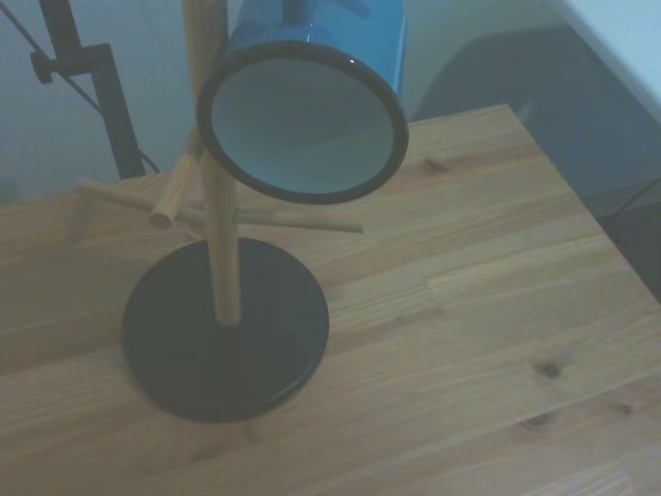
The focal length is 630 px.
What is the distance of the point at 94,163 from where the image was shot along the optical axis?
107.0 cm

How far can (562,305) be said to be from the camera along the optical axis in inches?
21.38

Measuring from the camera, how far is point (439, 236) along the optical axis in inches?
22.60

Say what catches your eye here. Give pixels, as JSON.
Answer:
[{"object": "light-blue mug", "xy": [310, 99]}, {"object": "wooden mug rack", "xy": [214, 238]}]

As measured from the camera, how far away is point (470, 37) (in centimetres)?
101.1

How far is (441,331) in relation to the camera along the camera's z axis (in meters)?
0.518

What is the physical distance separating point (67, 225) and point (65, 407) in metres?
0.165

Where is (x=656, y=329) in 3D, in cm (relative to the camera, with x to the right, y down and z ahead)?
(27.4, 6.5, 53.7)

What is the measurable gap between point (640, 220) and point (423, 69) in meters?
0.823

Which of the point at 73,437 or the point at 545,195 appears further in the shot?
the point at 545,195

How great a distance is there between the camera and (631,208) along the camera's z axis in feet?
5.192

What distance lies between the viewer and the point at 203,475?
1.409ft

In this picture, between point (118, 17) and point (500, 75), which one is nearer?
point (118, 17)

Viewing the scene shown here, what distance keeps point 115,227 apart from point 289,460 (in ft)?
0.812

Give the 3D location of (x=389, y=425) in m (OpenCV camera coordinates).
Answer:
(0.045, 0.128, 0.469)

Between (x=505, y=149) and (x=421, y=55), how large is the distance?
431 millimetres

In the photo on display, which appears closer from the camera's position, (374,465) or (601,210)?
(374,465)

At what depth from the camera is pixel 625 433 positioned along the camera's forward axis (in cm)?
48.1
